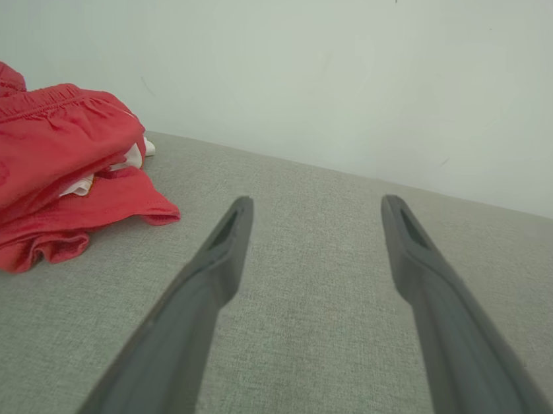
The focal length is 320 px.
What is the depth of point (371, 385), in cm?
21.0
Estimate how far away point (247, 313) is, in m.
0.236
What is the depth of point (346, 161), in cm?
65.3
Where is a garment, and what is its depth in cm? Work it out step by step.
Pixel: (47, 236)
Edges: (49, 204), (69, 258)
Apparent span = √((69 - 49)² + (258 - 204)²) = 58 px
Actual span ≈ 4.5 cm
Depth = focal length · actual span / apparent span = 320 · 4.5 / 58 = 24.8 cm
